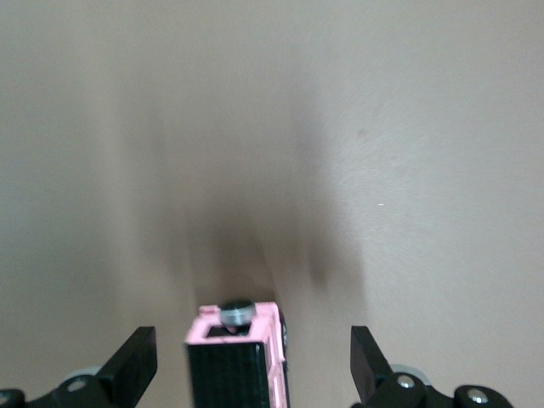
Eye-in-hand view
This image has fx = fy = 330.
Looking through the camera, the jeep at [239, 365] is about 14.8 cm away.
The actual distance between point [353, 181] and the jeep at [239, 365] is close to 11.9 cm.
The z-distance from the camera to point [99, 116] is 21.1 cm.
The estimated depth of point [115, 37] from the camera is 20.7 cm.
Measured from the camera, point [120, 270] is 21.6 cm away.
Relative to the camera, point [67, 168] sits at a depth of 21.5 cm.
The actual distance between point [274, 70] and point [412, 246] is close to 13.4 cm.
